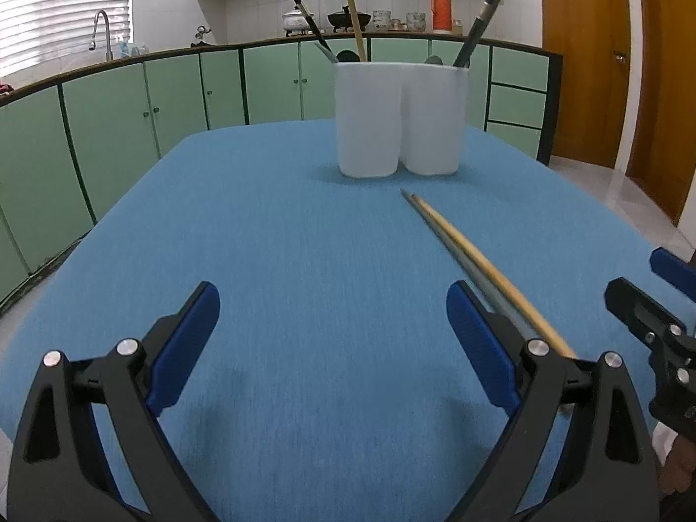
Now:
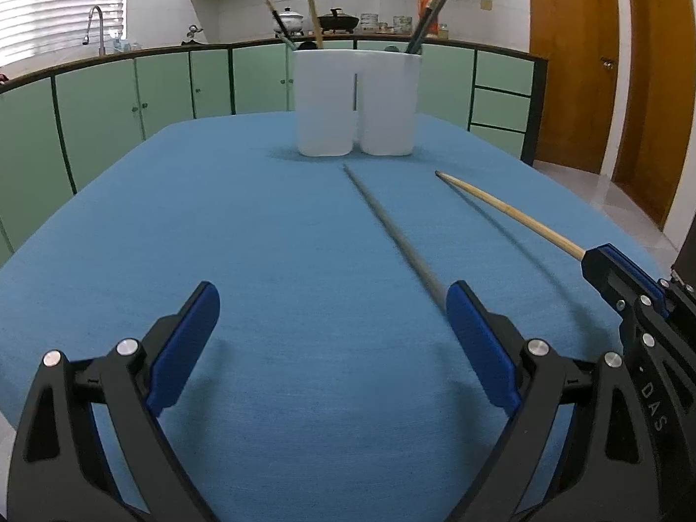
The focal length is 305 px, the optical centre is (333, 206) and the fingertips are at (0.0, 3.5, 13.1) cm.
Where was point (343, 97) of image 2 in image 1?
[389, 113]
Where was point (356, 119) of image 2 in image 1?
[400, 136]
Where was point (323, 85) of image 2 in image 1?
[368, 101]
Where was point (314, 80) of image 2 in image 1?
[358, 95]
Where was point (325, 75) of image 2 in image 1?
[370, 90]
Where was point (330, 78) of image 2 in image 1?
[375, 94]
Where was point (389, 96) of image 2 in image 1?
[441, 112]
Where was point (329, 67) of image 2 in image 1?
[373, 82]
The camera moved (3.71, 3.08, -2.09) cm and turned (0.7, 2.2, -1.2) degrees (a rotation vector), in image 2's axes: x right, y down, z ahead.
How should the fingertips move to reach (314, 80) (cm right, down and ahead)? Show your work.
In image 1: (358, 95)
Lens distortion: too large to triangulate
Estimated depth ≈ 30.9 cm
Right of the camera ≈ -2.1 cm
Down from the camera ≈ -13.6 cm
From the fingertips = (right, down, depth) − fingertips = (-2.1, -13.6, 30.9) − (0.0, 3.5, 13.1) = (-2.1, -17.1, 17.8) cm
Between the fingers? no
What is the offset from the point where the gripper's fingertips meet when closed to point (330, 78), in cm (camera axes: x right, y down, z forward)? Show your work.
In image 1: (375, 94)
Lens distortion: too large to triangulate
Estimated depth ≈ 31.0 cm
Right of the camera ≈ -0.3 cm
Down from the camera ≈ -13.8 cm
From the fingertips = (right, down, depth) − fingertips = (-0.3, -13.8, 31.0) − (0.0, 3.5, 13.1) = (-0.3, -17.3, 17.9) cm
Between the fingers? no
